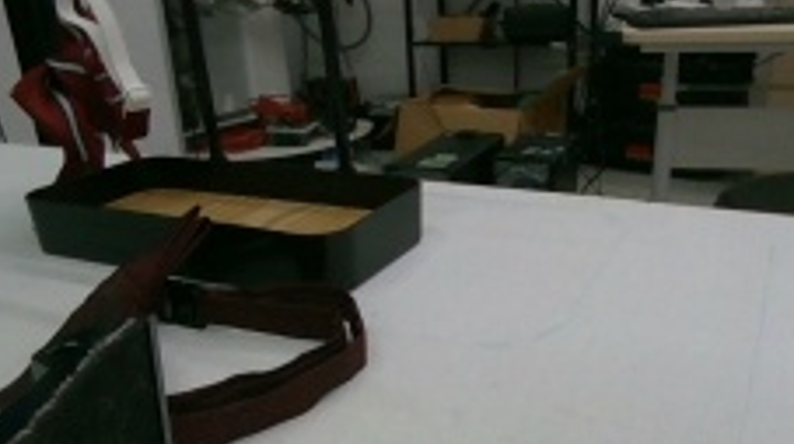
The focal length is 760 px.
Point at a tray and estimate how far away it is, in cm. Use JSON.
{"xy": [285, 239], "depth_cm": 32.7}
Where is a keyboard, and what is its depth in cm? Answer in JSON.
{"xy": [778, 12], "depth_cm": 140.6}
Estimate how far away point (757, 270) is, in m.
0.342
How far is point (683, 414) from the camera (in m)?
0.240
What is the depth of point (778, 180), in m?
1.256
